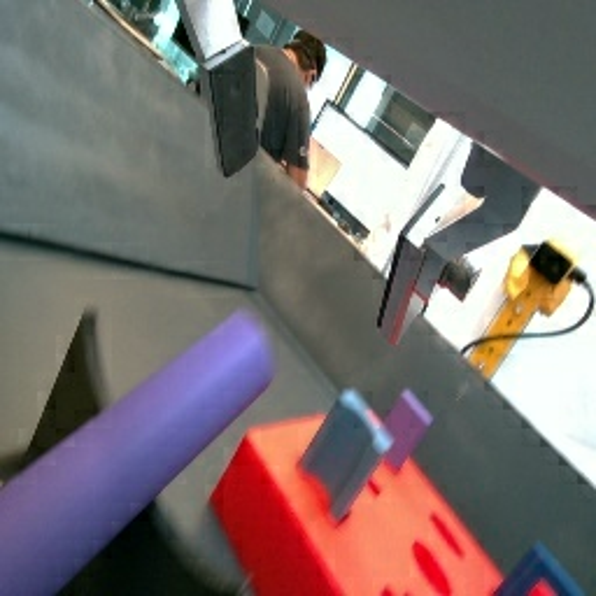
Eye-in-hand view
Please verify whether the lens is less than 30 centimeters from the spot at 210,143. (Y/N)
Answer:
N
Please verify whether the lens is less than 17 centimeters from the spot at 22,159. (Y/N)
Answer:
N
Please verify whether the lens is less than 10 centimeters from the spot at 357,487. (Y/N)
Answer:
N
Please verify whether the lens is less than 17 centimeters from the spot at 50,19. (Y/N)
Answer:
N
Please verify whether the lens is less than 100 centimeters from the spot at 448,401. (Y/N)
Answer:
Y
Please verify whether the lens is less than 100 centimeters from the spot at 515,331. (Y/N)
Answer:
Y
